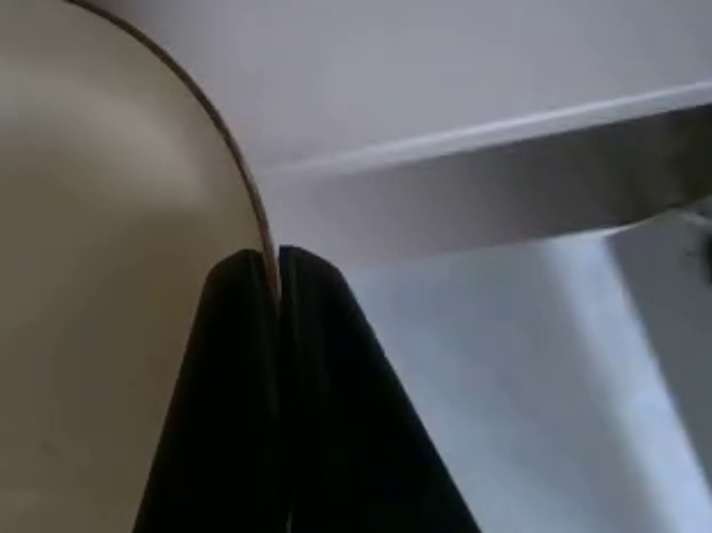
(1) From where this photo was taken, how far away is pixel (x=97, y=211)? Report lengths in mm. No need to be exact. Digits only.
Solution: 157
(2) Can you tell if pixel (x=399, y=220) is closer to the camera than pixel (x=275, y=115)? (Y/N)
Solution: N
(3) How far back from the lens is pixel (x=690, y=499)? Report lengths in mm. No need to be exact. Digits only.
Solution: 563
